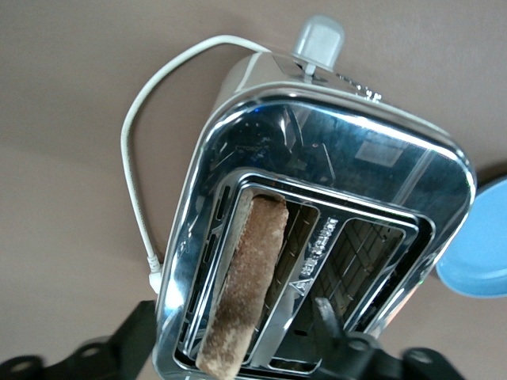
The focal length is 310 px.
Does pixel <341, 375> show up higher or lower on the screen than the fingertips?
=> Lower
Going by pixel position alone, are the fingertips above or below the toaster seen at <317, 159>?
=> Below
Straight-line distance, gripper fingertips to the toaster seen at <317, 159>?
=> Around 0.090 m
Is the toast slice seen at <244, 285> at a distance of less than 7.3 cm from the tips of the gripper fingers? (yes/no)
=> Yes
